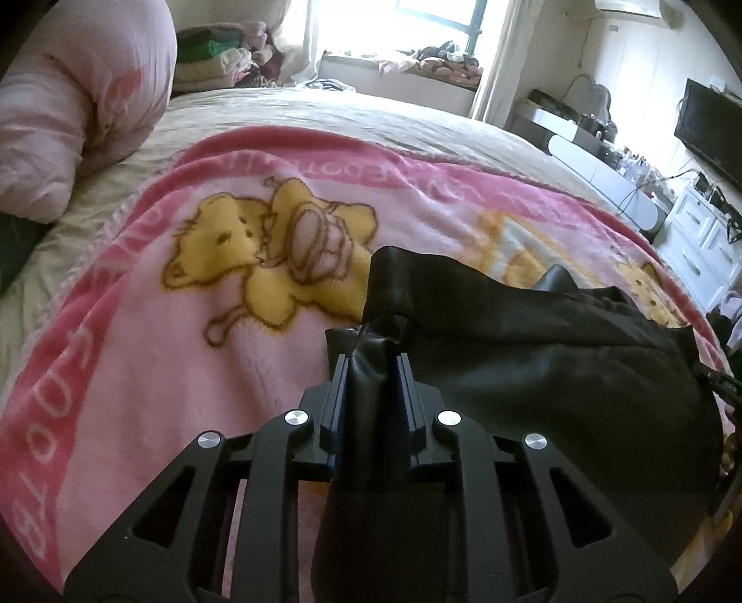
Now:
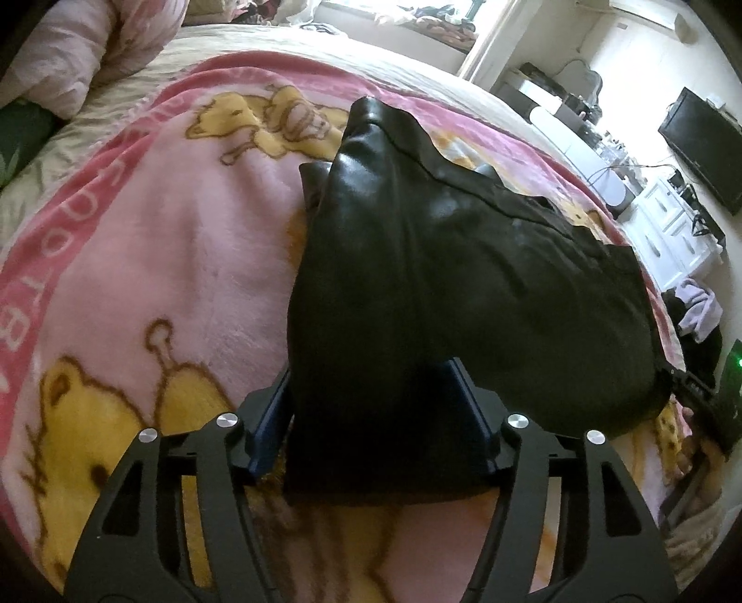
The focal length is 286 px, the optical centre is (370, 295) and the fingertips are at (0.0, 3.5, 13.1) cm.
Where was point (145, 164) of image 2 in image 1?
[115, 337]
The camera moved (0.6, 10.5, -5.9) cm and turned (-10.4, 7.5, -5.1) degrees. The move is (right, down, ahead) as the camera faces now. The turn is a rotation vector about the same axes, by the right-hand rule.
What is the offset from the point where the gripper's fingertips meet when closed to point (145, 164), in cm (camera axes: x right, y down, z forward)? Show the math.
Same point in image 1: (115, 337)
Lens distortion: noticeable, but triangulation still works here
Without the rotation = (115, 337) rotated by (10.4, -7.5, 5.1) degrees = (39, 259)
Shift in x = 39 - 145 = -106 px
Pixels from centre = 39 - 370 = -331 px
Depth = (focal length × move right - pixels from centre × move ahead) / shift = (286 × 0.6 - (-331) × (-5.9)) / (-106) = (171.6 - 1952.9) / (-106) = -1781.3 / (-106) = 16.8 cm
Right of the camera ≈ -19.3 cm
Down from the camera ≈ -11.2 cm
From the fingertips = (right, down, depth) - fingertips = (-19.3, -11.2, 16.8) - (0.0, 3.5, 13.1) = (-19.3, -14.7, 3.7) cm
Is that point where the fingertips would close? no
